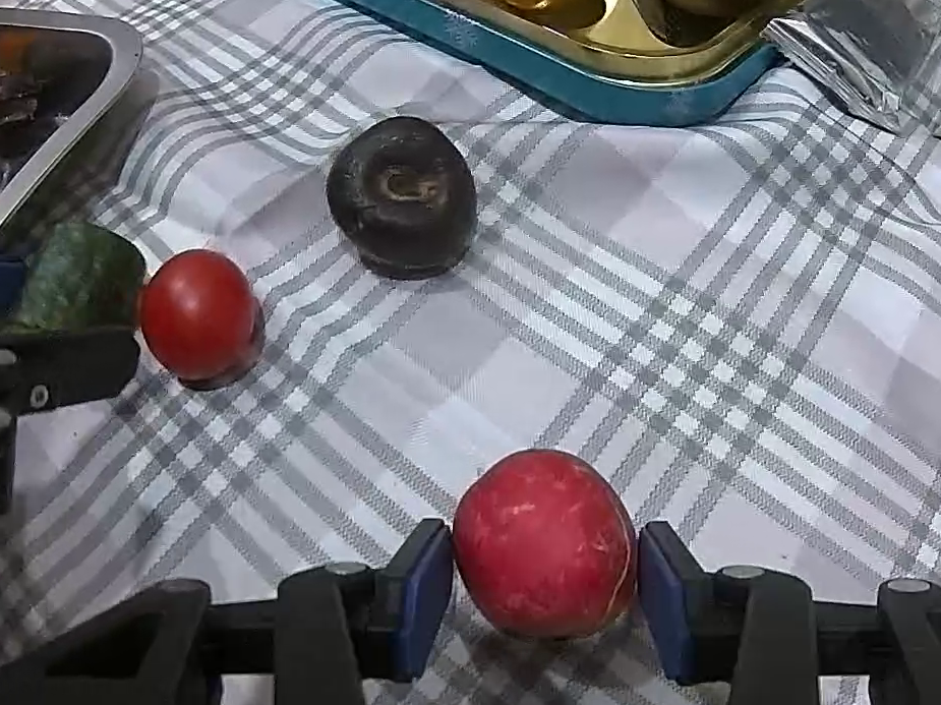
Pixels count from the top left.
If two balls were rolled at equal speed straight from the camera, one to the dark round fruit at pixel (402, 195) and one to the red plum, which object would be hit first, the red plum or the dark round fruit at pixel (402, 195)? the red plum
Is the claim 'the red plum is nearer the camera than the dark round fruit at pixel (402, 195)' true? yes
